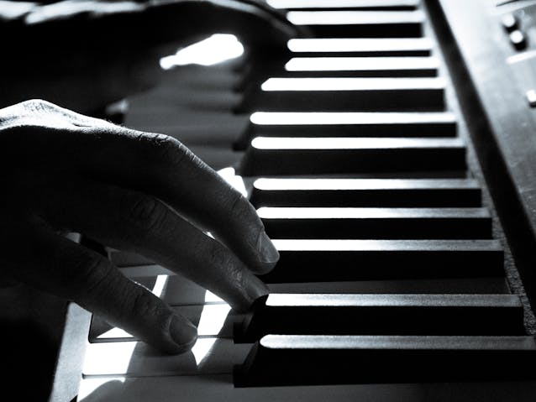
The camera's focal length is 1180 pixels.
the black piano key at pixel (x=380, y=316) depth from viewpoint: 38.5 centimeters
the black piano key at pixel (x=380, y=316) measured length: 9.3 centimeters
